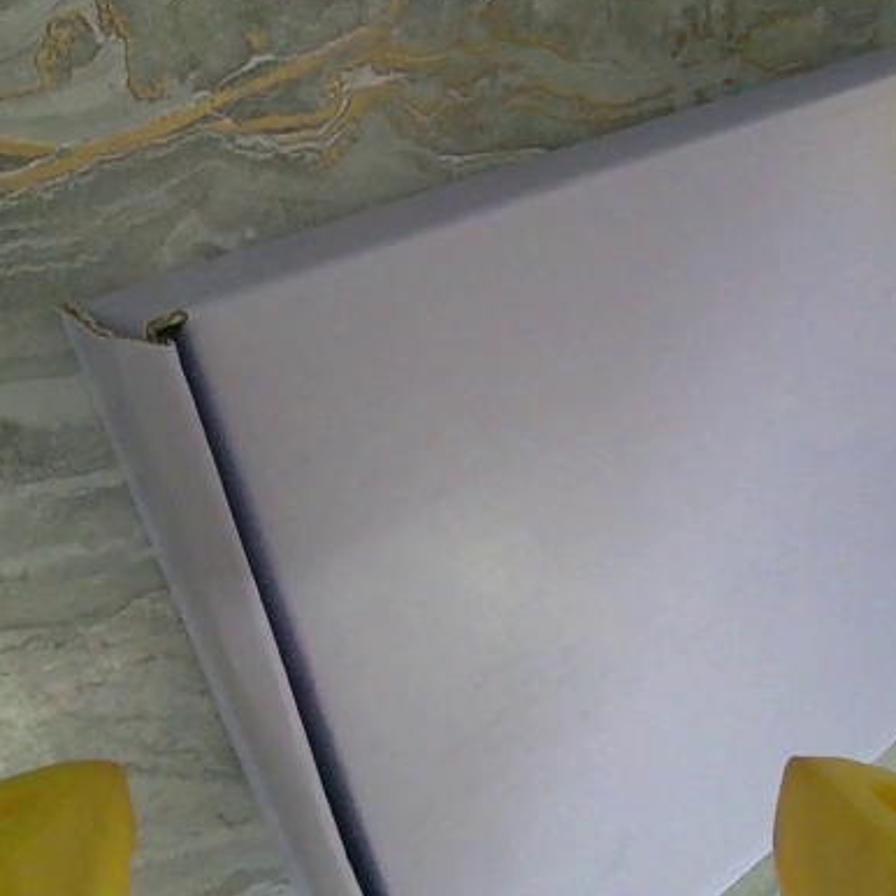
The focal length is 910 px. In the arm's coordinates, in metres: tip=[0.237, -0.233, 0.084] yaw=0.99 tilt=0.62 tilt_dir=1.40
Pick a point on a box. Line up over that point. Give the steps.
Box: at (600, 479)
Where the gripper would land: (304, 683)
Error right in the image ~ 0.051 m
Error up in the image ~ 0.023 m
Image right, in the arm's axes = (cos(yaw), sin(yaw)) = (cos(0.99), sin(0.99)) = (0.549, 0.836)
Image up, in the arm's axes = (-sin(yaw), cos(yaw)) = (-0.836, 0.549)
Move = error right * image right + error up * image up = 0.051 * (0.549, 0.836) + 0.023 * (-0.836, 0.549) = (0.009, 0.055) m
Goal = tip + move = (0.237, -0.233) + (0.009, 0.055) = (0.246, -0.178) m
Length of the move = sqrt(0.009**2 + 0.055**2) = 0.056 m
Lined up to begin with (within 0.02 m)? 0.056 >= 0.02, so no
